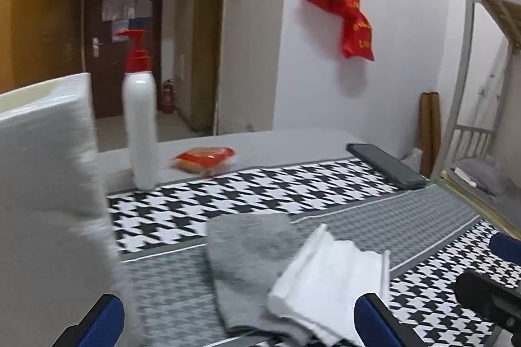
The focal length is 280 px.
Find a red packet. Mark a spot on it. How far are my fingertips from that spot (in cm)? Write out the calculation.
Where the fingertips would meet: pixel (237, 287), depth ≈ 13.1 cm
Red packet: pixel (205, 160), depth ≈ 37.2 cm
Forward = object depth − fingertip depth = 37.2 − 13.1 = 24.1 cm
Right of the fingertips ≈ -4.4 cm
Down from the fingertips ≈ -10.8 cm
Distance = √(forward² + right² + down²) = √(24.1² + (-4.4)² + (-10.8)²) = 26.8 cm
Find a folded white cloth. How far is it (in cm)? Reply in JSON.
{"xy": [331, 284], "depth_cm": 20.5}
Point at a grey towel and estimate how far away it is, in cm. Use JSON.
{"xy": [250, 262], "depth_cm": 21.8}
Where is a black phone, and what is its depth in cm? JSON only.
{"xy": [386, 165], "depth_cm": 42.5}
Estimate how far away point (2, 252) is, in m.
0.081
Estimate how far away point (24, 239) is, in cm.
8.7
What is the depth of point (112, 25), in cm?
264.4
